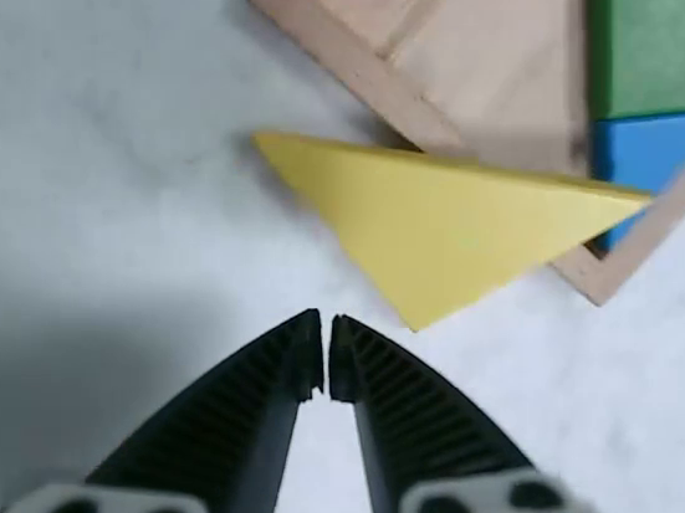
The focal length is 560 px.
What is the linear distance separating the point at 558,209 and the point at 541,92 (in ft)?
0.12

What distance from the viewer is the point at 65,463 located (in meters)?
0.18

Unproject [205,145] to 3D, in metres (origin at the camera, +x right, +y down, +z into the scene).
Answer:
(-0.039, -0.031, 0.158)

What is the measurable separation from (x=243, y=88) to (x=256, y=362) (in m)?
0.08

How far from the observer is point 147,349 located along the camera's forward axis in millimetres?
173

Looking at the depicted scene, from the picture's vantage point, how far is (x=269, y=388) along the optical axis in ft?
0.34

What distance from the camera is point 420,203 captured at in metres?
0.15

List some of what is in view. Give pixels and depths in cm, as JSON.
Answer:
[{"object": "square wooden tray", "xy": [340, 68], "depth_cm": 14.6}, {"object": "yellow triangle", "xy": [451, 217], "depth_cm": 15.0}, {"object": "white table", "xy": [91, 162], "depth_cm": 15.5}]

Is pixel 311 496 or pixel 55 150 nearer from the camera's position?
pixel 55 150

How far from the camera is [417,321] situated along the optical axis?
163mm

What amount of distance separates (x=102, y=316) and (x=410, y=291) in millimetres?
92

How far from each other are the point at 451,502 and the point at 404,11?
12.3cm

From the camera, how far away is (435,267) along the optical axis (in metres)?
0.16

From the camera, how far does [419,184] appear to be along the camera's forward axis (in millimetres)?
147

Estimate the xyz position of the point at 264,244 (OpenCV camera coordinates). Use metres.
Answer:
(-0.023, -0.004, 0.165)

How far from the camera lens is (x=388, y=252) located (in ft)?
0.51

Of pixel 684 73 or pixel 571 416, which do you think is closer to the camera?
pixel 684 73
